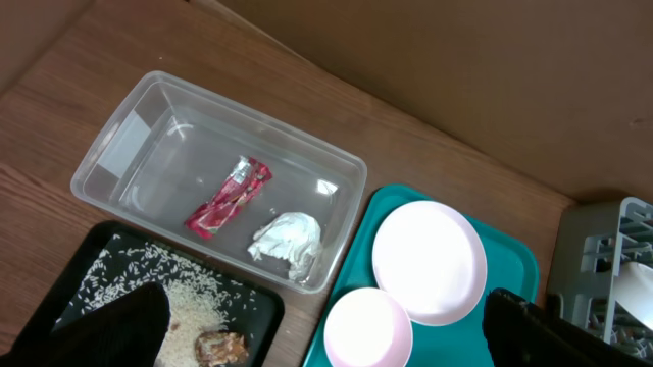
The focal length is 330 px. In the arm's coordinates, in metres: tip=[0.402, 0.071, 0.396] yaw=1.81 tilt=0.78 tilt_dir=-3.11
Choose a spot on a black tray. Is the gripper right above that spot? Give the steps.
Black tray: pixel (257, 309)
Where the gripper would land: (267, 290)
Error right in the picture ≈ -0.012 m
Error up in the picture ≈ -0.025 m
Picture right, in the arm's axes = (cos(yaw), sin(yaw)) = (cos(1.81), sin(1.81)) = (-0.237, 0.972)
Picture up, in the arm's axes = (-sin(yaw), cos(yaw)) = (-0.972, -0.237)
Move = error right × picture right + error up × picture up = -0.012 × (-0.237, 0.972) + (-0.025) × (-0.972, -0.237) = (0.027, -0.006) m
New position = tip + move = (0.402, 0.071) + (0.027, -0.006) = (0.429, 0.065) m
Distance to move = √(0.027² + (-0.006)²) = 0.028 m
Lined up (within 0.02 m)? 0.028 ≥ 0.02, so no
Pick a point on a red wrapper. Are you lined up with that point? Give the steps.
Red wrapper: pixel (250, 174)
Where the gripper would land: (267, 290)
Error right in the picture ≈ -0.036 m
Error up in the picture ≈ 0.160 m
Picture right, in the arm's axes = (cos(yaw), sin(yaw)) = (cos(1.81), sin(1.81)) = (-0.237, 0.972)
Picture up, in the arm's axes = (-sin(yaw), cos(yaw)) = (-0.972, -0.237)
Move = error right × picture right + error up × picture up = -0.036 × (-0.237, 0.972) + 0.160 × (-0.972, -0.237) = (-0.147, -0.073) m
New position = tip + move = (0.402, 0.071) + (-0.147, -0.073) = (0.255, -0.002) m
Distance to move = √((-0.147)² + (-0.073)²) = 0.164 m
Lined up (within 0.02 m)? 0.164 ≥ 0.02, so no
